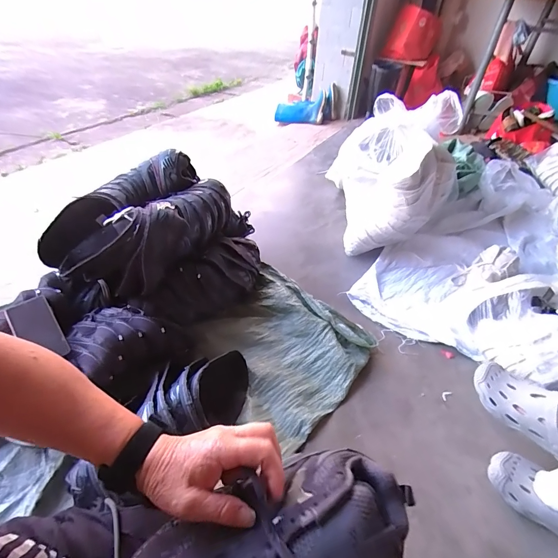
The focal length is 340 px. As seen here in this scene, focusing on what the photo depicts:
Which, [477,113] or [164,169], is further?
[477,113]

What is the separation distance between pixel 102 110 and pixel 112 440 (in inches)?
103.82

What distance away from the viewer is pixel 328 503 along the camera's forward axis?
0.926 feet

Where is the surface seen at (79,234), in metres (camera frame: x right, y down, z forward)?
(-0.533, -0.119, 0.907)

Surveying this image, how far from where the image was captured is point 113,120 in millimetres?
2254

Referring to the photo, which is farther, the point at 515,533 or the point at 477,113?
the point at 477,113

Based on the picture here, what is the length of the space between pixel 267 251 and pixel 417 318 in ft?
1.819

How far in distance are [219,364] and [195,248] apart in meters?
0.313

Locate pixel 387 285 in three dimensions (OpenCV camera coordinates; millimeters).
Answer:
(369, 23, 1152)

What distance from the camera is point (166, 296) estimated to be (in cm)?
81.7

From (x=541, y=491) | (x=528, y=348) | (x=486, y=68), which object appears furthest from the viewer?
(x=486, y=68)

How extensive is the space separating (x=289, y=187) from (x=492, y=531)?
141.6cm

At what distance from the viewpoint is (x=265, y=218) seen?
1429 mm

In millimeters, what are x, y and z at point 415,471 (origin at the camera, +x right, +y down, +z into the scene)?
(293, 412, 731)

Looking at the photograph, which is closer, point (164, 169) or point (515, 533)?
point (515, 533)

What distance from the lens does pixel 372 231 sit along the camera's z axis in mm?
1201

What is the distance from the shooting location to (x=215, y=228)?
3.040 feet

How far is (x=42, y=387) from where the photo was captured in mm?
293

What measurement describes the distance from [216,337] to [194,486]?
64.6 cm

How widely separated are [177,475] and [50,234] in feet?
2.611

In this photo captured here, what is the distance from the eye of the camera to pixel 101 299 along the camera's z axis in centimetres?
86.6

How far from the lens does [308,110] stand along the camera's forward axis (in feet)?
7.700

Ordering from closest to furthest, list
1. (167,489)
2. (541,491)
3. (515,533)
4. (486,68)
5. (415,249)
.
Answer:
(167,489), (541,491), (515,533), (415,249), (486,68)
